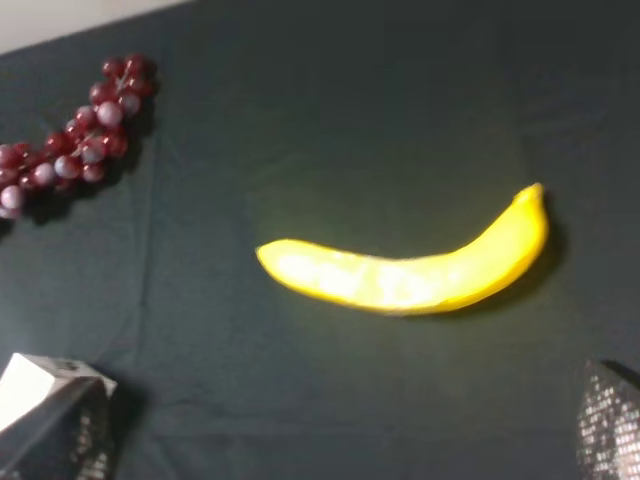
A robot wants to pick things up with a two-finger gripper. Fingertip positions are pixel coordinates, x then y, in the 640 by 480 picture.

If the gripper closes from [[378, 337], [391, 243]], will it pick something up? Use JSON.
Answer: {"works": true}

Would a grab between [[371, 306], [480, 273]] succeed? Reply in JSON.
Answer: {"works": false, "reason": "too_narrow"}

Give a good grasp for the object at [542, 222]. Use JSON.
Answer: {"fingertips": [[399, 248], [417, 336]]}

